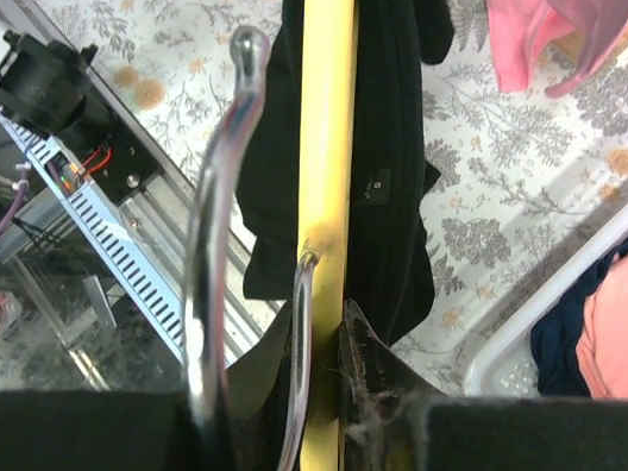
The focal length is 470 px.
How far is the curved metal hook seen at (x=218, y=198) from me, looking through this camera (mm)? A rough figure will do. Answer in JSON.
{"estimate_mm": 64}
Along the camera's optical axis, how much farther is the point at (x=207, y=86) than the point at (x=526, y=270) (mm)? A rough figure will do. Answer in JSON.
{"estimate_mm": 100}
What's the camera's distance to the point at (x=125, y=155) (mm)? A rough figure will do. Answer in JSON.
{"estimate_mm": 546}
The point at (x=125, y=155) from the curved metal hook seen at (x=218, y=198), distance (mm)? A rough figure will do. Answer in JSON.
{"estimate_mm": 531}
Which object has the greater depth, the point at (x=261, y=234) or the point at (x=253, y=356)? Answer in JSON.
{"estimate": "point at (x=261, y=234)"}
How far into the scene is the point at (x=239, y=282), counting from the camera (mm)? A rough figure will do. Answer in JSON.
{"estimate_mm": 504}
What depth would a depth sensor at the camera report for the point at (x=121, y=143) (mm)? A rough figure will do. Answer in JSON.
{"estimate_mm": 550}
